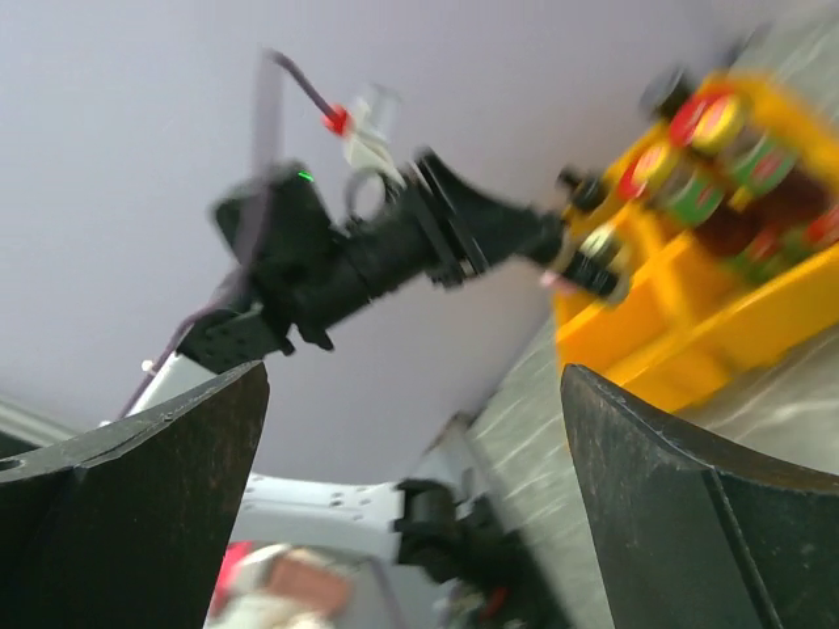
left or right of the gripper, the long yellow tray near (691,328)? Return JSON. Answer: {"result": "right"}
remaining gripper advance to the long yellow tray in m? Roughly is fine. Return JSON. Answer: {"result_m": 0.19}
